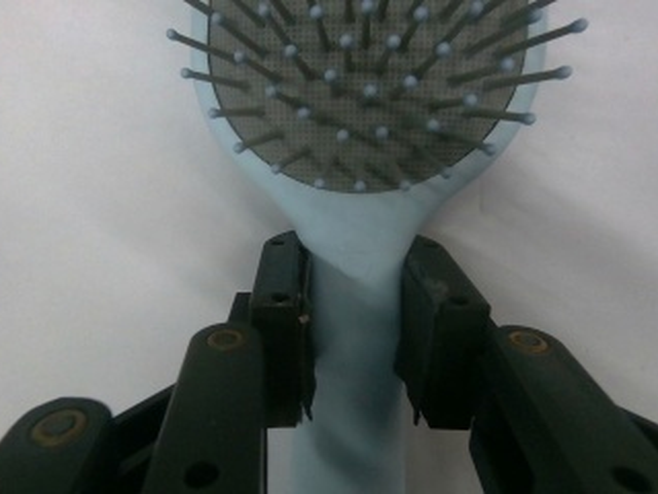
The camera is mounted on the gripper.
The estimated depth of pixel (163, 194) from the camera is 11 centimeters.
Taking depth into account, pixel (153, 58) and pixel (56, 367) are 8 centimeters apart.
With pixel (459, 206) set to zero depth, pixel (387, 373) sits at -2 centimeters.
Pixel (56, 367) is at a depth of 11 centimeters.
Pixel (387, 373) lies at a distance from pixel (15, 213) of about 10 centimeters.
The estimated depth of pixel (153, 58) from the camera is 11 centimeters.
